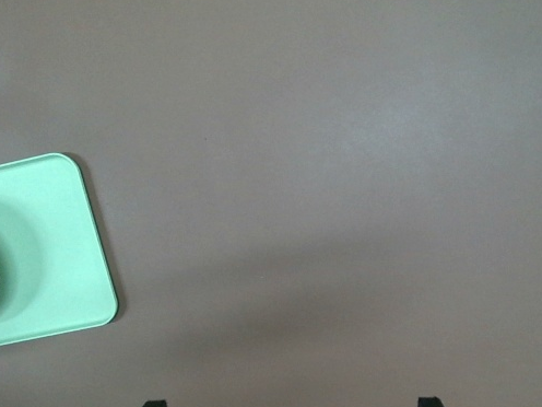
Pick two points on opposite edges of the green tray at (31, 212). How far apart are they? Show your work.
Actual size ~ 26.9 cm
Opposite edges: (11, 163), (45, 336)
Size in the image = sqrt((45 - 11)**2 + (336 - 163)**2) = 176 px
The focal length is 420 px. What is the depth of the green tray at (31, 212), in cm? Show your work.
Distance from the camera = focal length * actual size / size in the image = 420 * 26.9 / 176 = 64.2 cm
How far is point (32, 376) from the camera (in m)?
0.68
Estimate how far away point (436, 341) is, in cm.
63.4
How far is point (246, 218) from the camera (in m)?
0.62
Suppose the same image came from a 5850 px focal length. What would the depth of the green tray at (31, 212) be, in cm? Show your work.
Distance from the camera = focal length * actual size / size in the image = 5850 * 26.9 / 176 = 894.1 cm
